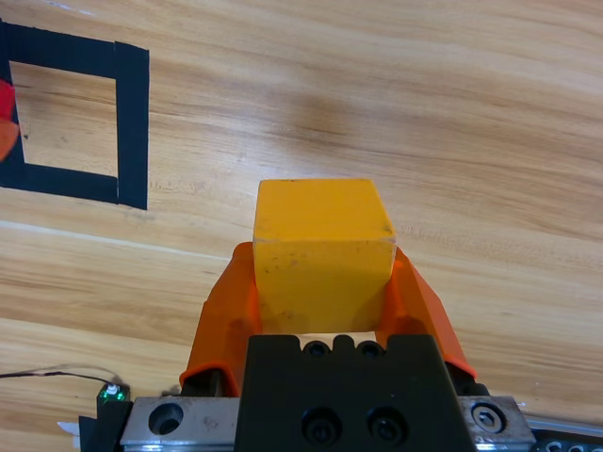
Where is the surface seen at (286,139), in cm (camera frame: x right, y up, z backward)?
(-0.9, 6.0, -23.5)

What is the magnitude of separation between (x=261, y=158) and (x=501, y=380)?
0.284 m

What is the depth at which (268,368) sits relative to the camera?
0.071 m

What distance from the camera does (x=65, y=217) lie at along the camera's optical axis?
0.854 feet

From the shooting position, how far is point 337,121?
0.229 m

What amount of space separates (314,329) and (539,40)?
210 millimetres

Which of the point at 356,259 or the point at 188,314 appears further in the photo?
the point at 188,314

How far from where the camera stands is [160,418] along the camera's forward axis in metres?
0.075

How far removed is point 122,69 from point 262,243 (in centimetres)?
17.8

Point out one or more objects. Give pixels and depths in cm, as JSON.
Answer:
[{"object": "yellow cube", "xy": [320, 253], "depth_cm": 10.7}, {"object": "tape square", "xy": [133, 123], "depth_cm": 23.2}]

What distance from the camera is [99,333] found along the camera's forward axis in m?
0.306

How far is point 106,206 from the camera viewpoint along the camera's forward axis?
0.256 meters

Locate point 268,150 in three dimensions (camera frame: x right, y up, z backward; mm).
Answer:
(-21, 54, -238)

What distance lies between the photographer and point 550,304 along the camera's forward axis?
0.944 ft

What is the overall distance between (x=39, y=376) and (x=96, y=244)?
15.9cm

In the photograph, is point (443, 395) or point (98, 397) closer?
point (443, 395)

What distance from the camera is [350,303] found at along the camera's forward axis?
0.120 meters

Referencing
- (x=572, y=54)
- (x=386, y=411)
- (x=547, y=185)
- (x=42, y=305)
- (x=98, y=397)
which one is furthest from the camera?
(x=98, y=397)
